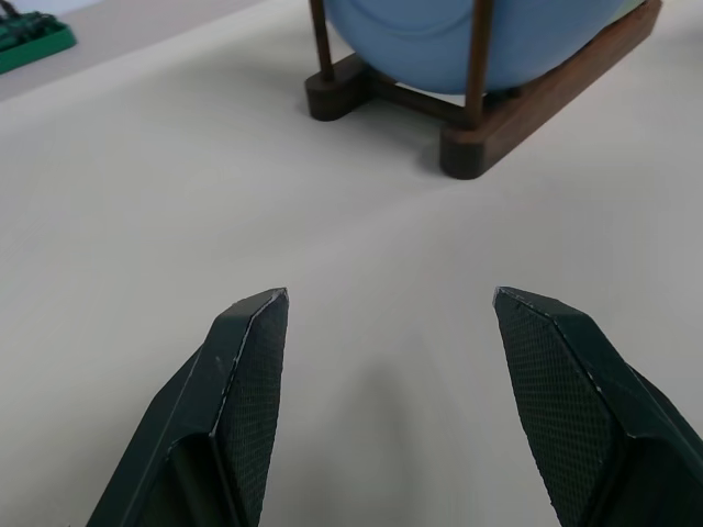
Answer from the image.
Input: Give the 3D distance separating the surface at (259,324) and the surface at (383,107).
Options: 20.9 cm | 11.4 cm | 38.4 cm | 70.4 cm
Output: 20.9 cm
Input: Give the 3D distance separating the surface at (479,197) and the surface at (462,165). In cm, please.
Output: 1.7 cm
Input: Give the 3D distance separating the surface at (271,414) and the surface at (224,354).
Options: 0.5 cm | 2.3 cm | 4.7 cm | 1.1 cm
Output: 2.3 cm
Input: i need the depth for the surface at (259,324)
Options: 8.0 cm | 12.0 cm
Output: 8.0 cm
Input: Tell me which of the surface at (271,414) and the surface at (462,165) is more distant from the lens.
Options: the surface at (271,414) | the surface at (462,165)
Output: the surface at (462,165)
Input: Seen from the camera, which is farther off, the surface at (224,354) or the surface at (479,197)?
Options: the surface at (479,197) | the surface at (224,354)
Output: the surface at (479,197)
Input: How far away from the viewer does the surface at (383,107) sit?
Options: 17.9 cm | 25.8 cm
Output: 25.8 cm
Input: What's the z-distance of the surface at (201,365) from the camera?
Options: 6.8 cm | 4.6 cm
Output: 6.8 cm
